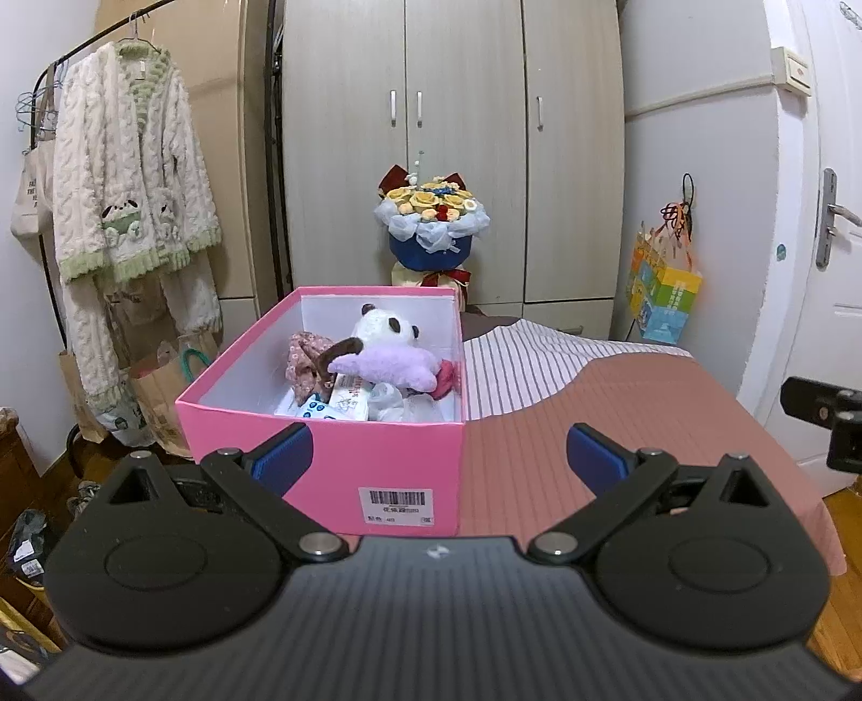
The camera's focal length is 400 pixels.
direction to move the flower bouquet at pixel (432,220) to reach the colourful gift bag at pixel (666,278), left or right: right
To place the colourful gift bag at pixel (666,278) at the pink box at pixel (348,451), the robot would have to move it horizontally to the left in the image.
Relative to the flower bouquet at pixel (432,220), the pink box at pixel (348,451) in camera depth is closer.
